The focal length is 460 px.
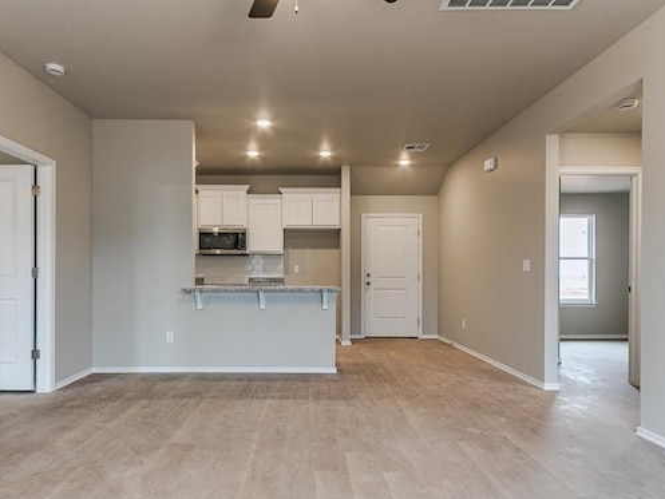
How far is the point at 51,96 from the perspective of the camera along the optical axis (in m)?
4.12

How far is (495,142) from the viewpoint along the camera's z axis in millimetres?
5486

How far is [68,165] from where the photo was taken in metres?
4.41

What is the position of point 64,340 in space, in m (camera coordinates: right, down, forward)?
(-2.56, 0.87, 4.29)

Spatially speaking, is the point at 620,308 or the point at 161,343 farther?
the point at 620,308

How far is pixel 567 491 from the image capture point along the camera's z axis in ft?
7.37

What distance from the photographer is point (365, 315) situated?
7676 mm

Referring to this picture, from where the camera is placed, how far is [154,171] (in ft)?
16.2

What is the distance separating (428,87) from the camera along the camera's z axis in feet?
13.5

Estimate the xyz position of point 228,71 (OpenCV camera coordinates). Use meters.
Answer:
(-0.84, -1.42, 3.73)

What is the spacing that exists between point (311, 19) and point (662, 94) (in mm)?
2250

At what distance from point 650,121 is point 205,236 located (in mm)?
5671

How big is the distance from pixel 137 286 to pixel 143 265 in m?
0.24

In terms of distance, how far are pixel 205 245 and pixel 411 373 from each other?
12.4 ft

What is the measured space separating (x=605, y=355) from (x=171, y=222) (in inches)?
237

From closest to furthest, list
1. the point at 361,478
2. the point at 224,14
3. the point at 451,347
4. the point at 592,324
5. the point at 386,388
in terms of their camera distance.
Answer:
the point at 361,478, the point at 224,14, the point at 386,388, the point at 451,347, the point at 592,324

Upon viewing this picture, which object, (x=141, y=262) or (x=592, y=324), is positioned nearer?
(x=141, y=262)

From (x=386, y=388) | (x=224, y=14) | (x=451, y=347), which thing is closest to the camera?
(x=224, y=14)

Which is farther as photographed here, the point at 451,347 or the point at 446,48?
the point at 451,347

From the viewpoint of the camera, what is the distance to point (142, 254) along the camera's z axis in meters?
4.87

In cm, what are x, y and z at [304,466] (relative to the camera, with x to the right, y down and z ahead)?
(-16, 120, 250)

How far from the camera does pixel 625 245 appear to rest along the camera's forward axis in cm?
845

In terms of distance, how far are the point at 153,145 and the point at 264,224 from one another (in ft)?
7.96
